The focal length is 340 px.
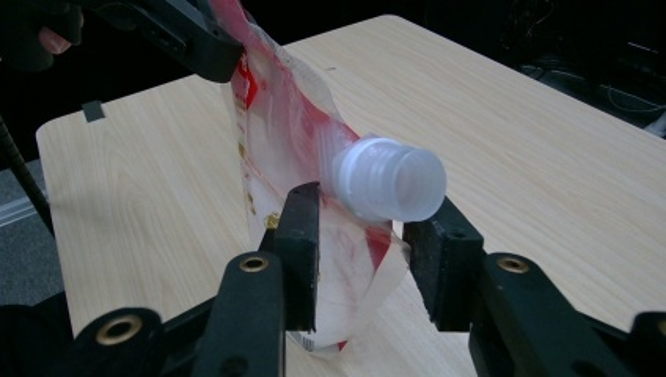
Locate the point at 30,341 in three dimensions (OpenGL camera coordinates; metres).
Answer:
(-0.280, -0.142, -0.315)

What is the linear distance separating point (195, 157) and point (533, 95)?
17.32 inches

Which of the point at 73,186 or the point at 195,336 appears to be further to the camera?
the point at 73,186

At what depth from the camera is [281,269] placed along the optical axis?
2.75 inches

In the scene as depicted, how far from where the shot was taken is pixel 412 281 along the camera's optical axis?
0.911 ft

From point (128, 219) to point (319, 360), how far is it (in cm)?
22.3

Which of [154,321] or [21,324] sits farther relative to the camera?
[21,324]

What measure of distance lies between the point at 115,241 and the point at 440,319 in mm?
317

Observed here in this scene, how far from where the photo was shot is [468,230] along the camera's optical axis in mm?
77

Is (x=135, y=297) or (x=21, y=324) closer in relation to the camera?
(x=135, y=297)

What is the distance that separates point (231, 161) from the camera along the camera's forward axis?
0.374 meters

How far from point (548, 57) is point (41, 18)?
2.081 m

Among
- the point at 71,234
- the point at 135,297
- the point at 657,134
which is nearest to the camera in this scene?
the point at 135,297

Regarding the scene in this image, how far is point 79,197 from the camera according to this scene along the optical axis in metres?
0.341

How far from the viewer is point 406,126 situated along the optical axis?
0.411 metres

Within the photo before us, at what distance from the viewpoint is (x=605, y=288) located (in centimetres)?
27.2

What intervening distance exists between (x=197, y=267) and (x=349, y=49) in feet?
1.350

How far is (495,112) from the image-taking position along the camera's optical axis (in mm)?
429

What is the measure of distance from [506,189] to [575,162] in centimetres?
9.7

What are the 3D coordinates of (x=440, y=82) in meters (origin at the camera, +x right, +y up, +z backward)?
(0.153, 0.150, -0.477)

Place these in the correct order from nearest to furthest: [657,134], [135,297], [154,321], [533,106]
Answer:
[154,321] < [135,297] < [533,106] < [657,134]

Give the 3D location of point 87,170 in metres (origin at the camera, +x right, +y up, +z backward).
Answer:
(-0.265, 0.020, -0.366)

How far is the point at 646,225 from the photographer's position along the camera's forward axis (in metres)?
0.312
